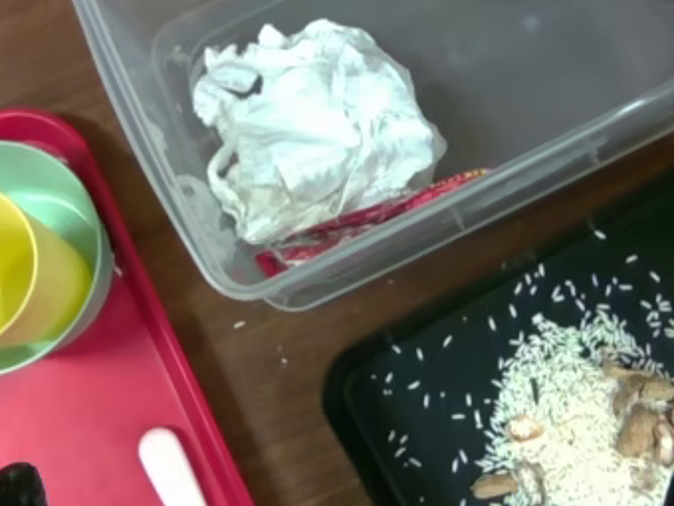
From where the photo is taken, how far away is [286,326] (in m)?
0.353

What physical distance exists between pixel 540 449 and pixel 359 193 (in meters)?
0.162

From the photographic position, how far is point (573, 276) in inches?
13.60

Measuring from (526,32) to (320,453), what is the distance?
10.42 inches

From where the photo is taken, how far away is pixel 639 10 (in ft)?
1.215

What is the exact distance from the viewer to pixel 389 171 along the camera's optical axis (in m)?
0.328

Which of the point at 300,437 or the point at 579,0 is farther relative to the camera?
the point at 579,0

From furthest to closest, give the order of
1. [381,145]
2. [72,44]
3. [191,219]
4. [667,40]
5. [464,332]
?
[72,44] → [667,40] → [464,332] → [381,145] → [191,219]

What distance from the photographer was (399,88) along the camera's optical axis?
1.061 ft

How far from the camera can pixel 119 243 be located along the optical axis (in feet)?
1.178

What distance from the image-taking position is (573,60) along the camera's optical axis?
0.368 metres

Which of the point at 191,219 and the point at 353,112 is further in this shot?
the point at 353,112

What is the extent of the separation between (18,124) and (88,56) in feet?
0.190

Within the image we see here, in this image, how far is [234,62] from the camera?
0.359 m

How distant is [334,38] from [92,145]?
15.5 cm

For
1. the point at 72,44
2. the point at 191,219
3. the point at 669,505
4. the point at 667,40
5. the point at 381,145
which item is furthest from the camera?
the point at 72,44

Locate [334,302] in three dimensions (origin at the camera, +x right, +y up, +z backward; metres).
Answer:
(-0.001, -0.027, -0.353)

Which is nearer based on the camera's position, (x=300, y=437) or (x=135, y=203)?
(x=300, y=437)

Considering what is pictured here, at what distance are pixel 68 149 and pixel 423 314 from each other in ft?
0.722

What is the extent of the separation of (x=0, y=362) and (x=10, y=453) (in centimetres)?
7.9

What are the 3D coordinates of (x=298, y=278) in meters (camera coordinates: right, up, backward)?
(-0.015, -0.010, -0.257)

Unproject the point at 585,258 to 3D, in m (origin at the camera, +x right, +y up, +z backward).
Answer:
(0.136, -0.003, -0.347)

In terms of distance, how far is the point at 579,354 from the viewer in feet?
1.106
